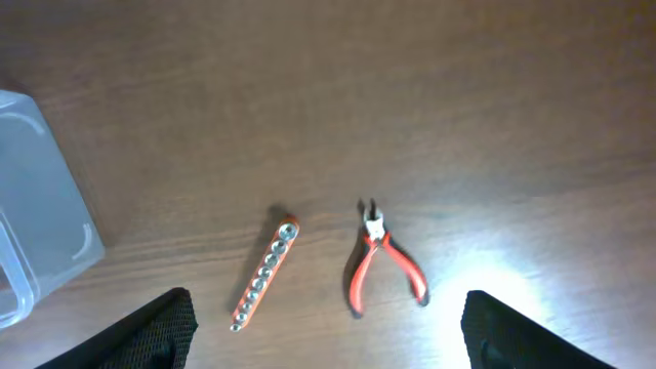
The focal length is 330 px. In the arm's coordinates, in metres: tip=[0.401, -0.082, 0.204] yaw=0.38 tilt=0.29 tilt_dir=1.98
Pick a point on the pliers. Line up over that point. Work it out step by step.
Pliers: at (376, 239)
Going straight down, the gripper lands at: (328, 188)
Gap right in the picture ≈ 0.045 m
Gap up in the picture ≈ -0.046 m
Picture right, in the arm's axes = (cos(yaw), sin(yaw)) = (cos(0.38), sin(0.38)) = (0.929, 0.371)
Picture up, in the arm's axes = (-sin(yaw), cos(yaw)) = (-0.371, 0.929)
Move = gap right * picture right + gap up * picture up = 0.045 * (0.929, 0.371) + (-0.046) * (-0.371, 0.929) = (0.059, -0.026) m
New position = tip + move = (0.401, -0.082) + (0.059, -0.026) = (0.460, -0.108) m
Distance to move = sqrt(0.059^2 + (-0.026)^2) = 0.064 m
Lined up already (within 0.02 m)? 0.064 >= 0.02, so no
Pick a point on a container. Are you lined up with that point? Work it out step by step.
Container: at (51, 245)
Going straight down, the gripper lands at: (328, 188)
Gap right in the picture ≈ -0.222 m
Gap up in the picture ≈ -0.040 m
Picture right, in the arm's axes = (cos(yaw), sin(yaw)) = (cos(0.38), sin(0.38)) = (0.929, 0.371)
Picture up, in the arm's axes = (-sin(yaw), cos(yaw)) = (-0.371, 0.929)
Move = gap right * picture right + gap up * picture up = -0.222 * (0.929, 0.371) + (-0.040) * (-0.371, 0.929) = (-0.191, -0.120) m
New position = tip + move = (0.401, -0.082) + (-0.191, -0.120) = (0.210, -0.202) m
Distance to move = sqrt((-0.191)^2 + (-0.120)^2) = 0.226 m
Lined up (within 0.02 m)? 0.226 >= 0.02, so no
